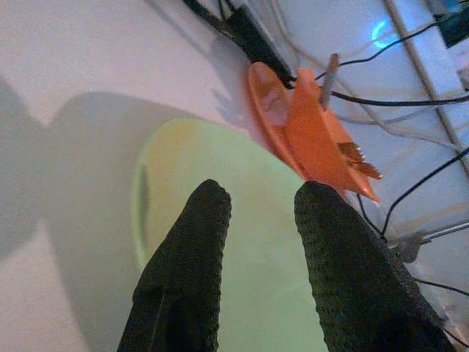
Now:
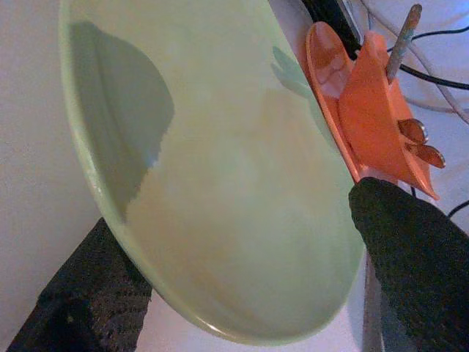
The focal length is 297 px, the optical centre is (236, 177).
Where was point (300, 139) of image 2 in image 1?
[262, 171]
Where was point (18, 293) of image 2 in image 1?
out of view
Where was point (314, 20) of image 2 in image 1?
[251, 62]
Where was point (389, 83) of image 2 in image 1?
[324, 111]
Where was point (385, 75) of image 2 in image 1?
[320, 105]
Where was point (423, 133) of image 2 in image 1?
[360, 152]
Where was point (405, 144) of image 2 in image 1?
[347, 161]
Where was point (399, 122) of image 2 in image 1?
[339, 144]
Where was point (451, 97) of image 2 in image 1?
[373, 112]
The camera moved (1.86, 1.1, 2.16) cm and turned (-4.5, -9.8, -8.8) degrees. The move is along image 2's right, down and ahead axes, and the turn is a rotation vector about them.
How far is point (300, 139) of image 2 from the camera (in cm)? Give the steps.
In image 1: (262, 171)
Lens distortion: small
Corrected for the turn = (262, 171) rotated by (4.5, 9.8, 8.8) degrees = (317, 155)
Shift in x = 317 − 300 = 17 px
Pixels from centre = 317 − 236 = 81 px
Depth = (focal length × move right − pixels from centre × move ahead) / shift = (297 × 1.86 − 81 × 2.16) / 17 = (552.42 − 174.96) / 17 = 377.46 / 17 = 22.2 cm
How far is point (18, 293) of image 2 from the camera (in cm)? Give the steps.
In image 1: out of view, so can't triangulate
Estimated depth ≈ 7.7 cm
